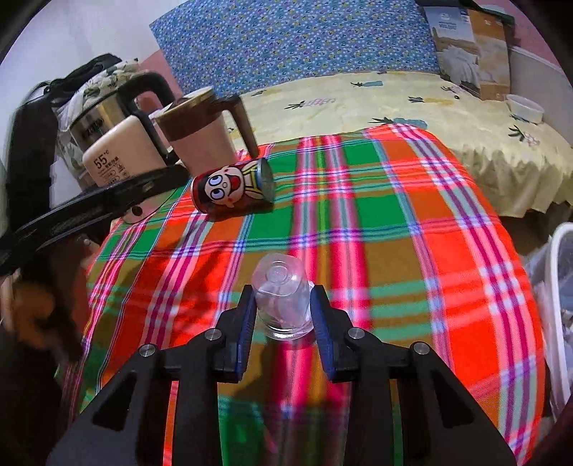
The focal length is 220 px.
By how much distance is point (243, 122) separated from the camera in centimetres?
24.4

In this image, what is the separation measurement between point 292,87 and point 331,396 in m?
1.239

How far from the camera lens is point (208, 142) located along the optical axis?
0.254m

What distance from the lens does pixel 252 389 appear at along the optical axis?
0.391ft

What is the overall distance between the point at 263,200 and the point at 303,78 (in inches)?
47.73

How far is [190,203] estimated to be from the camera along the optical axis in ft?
0.973

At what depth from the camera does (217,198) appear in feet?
0.740

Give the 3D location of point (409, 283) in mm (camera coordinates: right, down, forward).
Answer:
(93, 33, 136)

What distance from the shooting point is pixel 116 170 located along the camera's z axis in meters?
0.259

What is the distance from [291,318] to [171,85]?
158.3cm

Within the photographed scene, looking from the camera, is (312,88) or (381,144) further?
(312,88)

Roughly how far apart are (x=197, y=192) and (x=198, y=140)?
0.247ft

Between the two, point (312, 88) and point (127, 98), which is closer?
point (127, 98)

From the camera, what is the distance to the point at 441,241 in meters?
0.147

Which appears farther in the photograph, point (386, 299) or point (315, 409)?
point (386, 299)

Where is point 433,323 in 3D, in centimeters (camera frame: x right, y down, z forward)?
(10.1, 5.6, 11.1)

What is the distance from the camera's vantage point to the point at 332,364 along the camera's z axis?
65 millimetres

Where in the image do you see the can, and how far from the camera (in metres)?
[233,191], 0.220 metres
